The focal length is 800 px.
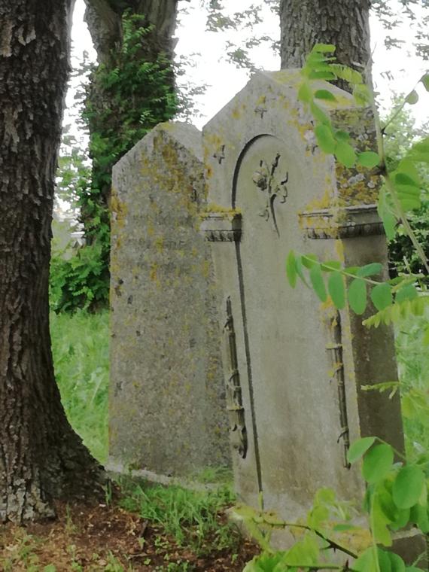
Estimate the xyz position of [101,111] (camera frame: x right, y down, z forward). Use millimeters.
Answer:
(-1329, -2053, 9422)

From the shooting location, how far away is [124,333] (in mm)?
4996

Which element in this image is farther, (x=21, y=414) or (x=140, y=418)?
(x=140, y=418)

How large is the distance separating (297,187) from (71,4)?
1.72m

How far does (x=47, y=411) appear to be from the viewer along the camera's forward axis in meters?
3.99

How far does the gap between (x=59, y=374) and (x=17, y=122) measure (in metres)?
3.62

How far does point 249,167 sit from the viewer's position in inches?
138

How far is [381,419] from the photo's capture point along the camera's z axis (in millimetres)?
3094

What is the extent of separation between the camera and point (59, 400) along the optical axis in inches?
161

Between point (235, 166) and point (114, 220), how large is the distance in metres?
1.63

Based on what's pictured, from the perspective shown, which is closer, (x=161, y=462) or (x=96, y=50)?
(x=161, y=462)

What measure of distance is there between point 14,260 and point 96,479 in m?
1.25

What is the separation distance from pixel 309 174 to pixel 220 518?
6.27 feet

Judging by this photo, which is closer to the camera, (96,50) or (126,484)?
(126,484)

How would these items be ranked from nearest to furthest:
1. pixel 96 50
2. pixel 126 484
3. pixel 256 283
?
1. pixel 256 283
2. pixel 126 484
3. pixel 96 50

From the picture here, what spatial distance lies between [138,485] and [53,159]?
1780mm

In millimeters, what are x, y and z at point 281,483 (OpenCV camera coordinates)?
(306, 899, 3652)

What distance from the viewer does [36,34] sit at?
3.77 meters

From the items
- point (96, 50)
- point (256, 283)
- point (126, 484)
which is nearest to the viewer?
point (256, 283)

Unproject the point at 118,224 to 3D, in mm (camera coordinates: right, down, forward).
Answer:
(-601, -384, 5031)

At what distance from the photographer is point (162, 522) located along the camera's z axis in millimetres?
3982

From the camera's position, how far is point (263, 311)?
141 inches

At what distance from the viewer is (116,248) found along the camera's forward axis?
505cm
